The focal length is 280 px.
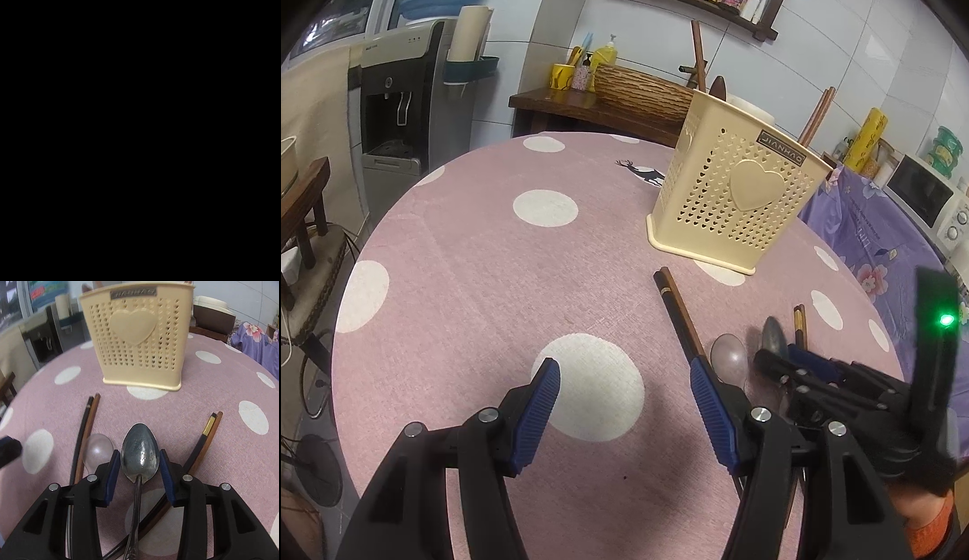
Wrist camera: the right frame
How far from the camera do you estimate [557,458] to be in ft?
0.39

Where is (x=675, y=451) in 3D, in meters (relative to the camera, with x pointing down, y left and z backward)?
(0.100, -0.030, -0.137)

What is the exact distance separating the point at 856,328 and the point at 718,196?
317mm

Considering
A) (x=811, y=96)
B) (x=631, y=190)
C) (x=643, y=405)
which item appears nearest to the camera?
(x=643, y=405)

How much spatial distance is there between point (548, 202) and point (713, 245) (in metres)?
0.18

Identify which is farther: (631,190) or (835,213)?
(835,213)

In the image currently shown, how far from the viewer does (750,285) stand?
28.0cm

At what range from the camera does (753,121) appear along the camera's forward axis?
17.3 cm

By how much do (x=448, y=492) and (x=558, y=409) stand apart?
0.08 metres

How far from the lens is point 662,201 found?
26.1cm

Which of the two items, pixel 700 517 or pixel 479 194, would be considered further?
pixel 479 194

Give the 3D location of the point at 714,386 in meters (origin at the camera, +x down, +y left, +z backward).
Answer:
(0.036, -0.031, -0.086)

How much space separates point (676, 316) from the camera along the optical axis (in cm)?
20.8

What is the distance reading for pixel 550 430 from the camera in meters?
0.13

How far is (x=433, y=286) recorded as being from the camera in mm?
165

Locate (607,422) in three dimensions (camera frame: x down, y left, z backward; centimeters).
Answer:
(8.0, 1.0, -14.1)

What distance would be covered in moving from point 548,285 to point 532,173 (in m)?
0.19

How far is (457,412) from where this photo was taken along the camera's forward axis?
116 mm

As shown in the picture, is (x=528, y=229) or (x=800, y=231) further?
(x=800, y=231)

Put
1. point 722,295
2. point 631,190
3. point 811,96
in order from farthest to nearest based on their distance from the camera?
point 811,96
point 631,190
point 722,295

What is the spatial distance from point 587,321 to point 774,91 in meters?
1.31

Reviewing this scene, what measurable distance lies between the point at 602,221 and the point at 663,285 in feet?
0.32

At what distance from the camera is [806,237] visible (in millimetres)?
467
